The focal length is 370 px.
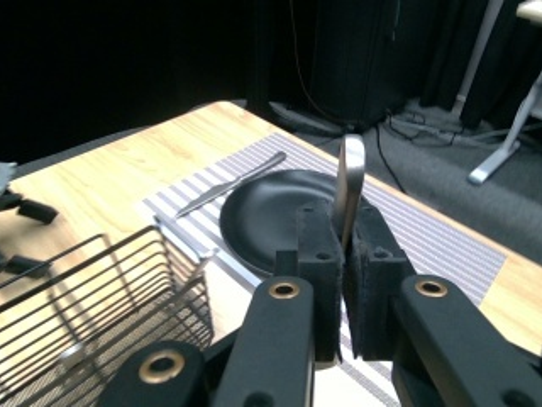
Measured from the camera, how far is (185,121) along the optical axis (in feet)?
2.399

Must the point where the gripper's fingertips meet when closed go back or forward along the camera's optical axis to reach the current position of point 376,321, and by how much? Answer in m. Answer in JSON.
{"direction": "back", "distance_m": 0.031}

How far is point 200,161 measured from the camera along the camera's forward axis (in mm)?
634

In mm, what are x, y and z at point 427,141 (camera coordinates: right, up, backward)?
(855, 337, -1932)

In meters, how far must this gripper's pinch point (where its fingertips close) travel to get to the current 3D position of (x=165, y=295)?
0.366

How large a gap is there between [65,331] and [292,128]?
1657 mm

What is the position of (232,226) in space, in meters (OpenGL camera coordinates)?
(-0.049, -0.030, -0.495)

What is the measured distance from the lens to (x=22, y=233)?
510 mm

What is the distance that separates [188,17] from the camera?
5.129 ft

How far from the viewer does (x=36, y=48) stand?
127.2 cm

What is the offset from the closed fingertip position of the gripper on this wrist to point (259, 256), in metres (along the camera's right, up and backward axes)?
(-0.032, -0.058, -0.351)

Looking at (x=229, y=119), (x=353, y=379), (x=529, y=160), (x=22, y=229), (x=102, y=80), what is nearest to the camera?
(x=353, y=379)

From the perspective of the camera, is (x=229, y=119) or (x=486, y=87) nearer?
(x=229, y=119)

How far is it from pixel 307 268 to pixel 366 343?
0.076 feet

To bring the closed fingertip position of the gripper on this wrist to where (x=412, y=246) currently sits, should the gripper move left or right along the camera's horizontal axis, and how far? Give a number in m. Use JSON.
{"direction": "right", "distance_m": 0.177}

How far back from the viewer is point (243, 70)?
1880 millimetres

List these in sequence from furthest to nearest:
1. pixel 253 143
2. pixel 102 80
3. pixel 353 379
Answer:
pixel 102 80, pixel 253 143, pixel 353 379

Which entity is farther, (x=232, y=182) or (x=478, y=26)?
(x=478, y=26)

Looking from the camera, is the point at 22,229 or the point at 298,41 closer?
the point at 22,229

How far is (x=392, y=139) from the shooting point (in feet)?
6.378

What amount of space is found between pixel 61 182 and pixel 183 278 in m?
0.278

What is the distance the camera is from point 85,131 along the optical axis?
1535mm

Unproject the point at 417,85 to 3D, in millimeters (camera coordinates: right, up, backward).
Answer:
(894, 718, -2166)

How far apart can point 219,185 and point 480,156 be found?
1.739m

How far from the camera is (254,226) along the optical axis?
0.509m

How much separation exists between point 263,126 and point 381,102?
1377 mm

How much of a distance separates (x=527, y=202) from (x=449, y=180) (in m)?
0.351
